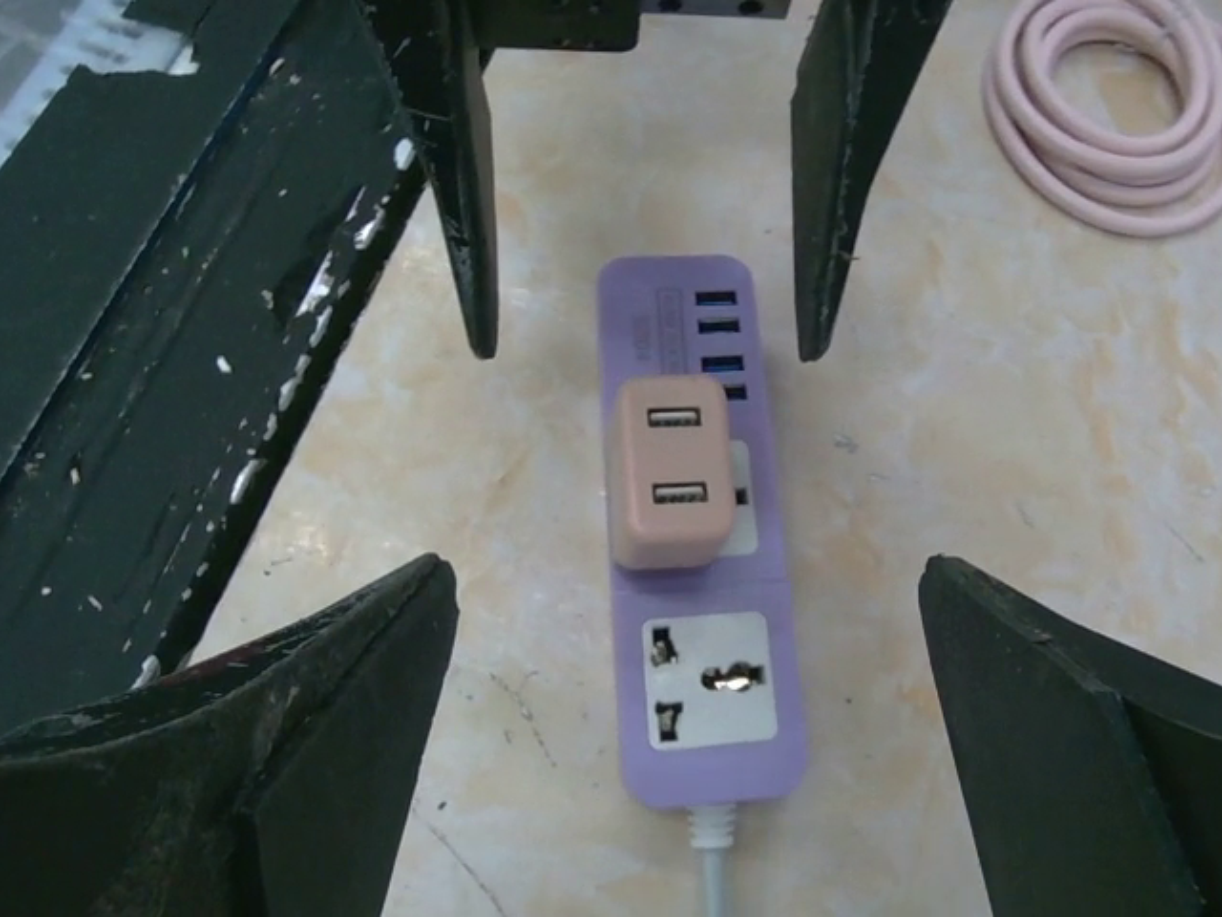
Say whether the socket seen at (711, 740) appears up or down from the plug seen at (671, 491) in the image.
down

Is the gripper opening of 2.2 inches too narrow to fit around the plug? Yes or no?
no

